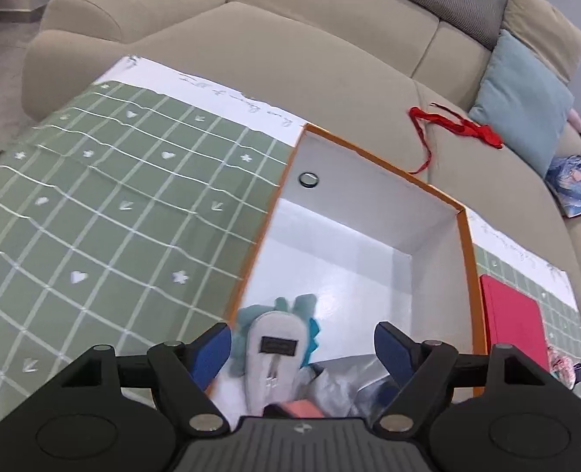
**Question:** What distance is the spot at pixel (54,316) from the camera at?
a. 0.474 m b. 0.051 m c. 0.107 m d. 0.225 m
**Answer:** d.

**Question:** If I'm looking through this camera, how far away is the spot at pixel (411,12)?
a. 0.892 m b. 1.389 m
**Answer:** a.

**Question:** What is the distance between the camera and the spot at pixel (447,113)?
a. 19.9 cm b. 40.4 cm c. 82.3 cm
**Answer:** c.

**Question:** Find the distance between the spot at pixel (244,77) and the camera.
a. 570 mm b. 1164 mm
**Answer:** a.

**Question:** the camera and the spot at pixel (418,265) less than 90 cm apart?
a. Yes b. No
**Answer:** a.

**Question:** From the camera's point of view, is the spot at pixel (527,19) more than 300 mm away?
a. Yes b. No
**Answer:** a.

